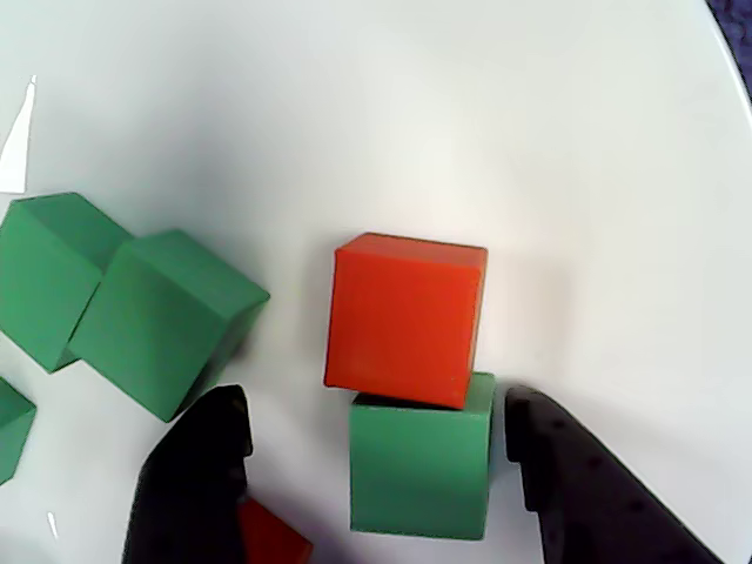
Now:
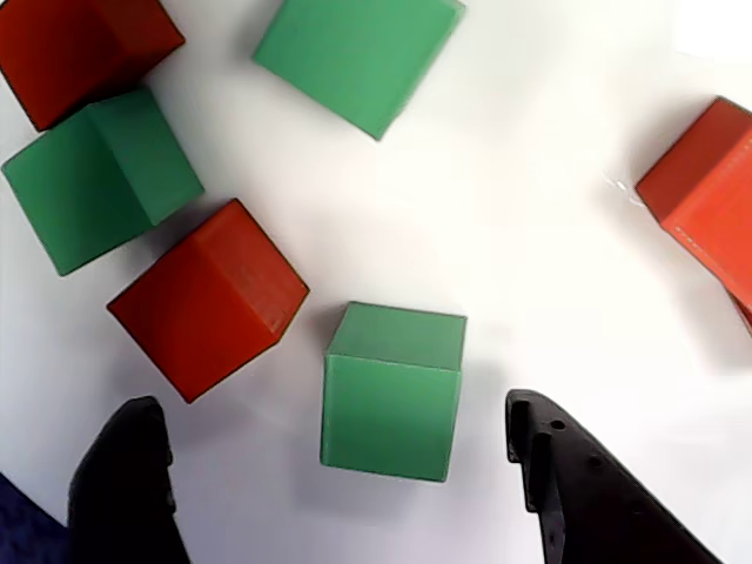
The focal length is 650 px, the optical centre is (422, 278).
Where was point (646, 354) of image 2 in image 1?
out of view
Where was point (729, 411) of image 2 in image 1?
out of view
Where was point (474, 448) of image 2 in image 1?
out of view
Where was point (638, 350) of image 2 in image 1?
out of view
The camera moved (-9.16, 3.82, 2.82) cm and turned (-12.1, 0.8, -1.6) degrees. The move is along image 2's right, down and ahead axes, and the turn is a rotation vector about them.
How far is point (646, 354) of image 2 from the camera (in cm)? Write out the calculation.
Same point in image 1: out of view, so can't triangulate
Estimated depth ≈ 11.5 cm
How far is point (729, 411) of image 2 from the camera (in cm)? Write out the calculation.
Same point in image 1: out of view, so can't triangulate
Estimated depth ≈ 11.8 cm
